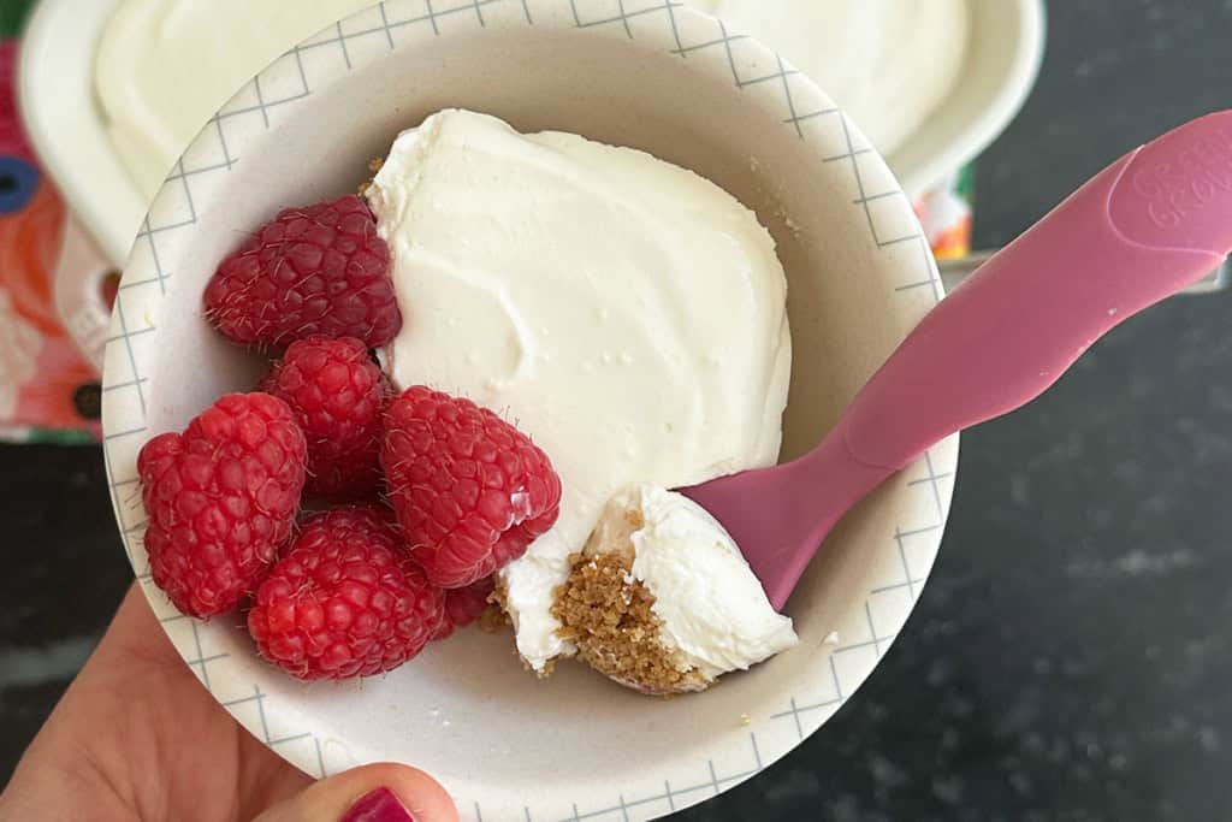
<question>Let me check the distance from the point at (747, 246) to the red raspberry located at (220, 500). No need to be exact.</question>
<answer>73 mm</answer>
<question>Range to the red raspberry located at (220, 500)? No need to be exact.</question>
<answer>195 mm</answer>
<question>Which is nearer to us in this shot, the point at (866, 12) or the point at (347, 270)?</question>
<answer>the point at (347, 270)</answer>
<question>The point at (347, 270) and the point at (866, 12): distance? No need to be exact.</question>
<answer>107 mm</answer>
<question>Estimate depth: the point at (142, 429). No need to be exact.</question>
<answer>203 mm</answer>
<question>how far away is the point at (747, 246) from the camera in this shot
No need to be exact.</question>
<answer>220 mm</answer>
